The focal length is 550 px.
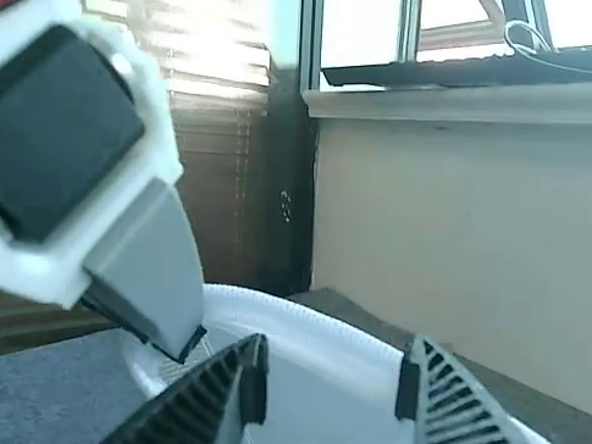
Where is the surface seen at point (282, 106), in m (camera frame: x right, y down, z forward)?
(-0.016, -0.135, 0.653)

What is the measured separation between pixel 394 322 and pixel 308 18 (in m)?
0.36

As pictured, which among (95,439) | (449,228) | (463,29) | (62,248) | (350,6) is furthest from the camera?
(463,29)

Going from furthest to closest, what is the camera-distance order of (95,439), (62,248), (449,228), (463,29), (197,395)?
(463,29)
(449,228)
(95,439)
(62,248)
(197,395)

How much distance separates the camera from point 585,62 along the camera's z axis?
1.214 ft

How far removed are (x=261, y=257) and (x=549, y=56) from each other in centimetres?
41.0

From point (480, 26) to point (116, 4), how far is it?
691 mm

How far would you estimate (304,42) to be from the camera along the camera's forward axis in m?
0.64

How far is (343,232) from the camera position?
2.136ft

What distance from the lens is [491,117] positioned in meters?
0.44

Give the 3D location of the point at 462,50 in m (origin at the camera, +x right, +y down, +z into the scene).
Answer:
(0.317, -0.327, 1.061)

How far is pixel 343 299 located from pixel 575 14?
1.689ft

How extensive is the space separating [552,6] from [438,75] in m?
0.45

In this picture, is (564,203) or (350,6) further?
(350,6)

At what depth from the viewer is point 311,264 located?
27.74 inches

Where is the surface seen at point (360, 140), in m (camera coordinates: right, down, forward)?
(0.070, -0.088, 0.599)

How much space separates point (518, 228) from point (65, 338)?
48.7 cm

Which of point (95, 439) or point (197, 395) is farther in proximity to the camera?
point (95, 439)

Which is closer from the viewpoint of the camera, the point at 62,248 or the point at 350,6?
the point at 62,248

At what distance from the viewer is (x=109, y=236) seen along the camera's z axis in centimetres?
14.1

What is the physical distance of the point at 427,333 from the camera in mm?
577

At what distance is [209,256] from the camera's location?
2.167 ft

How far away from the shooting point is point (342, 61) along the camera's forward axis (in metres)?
0.67
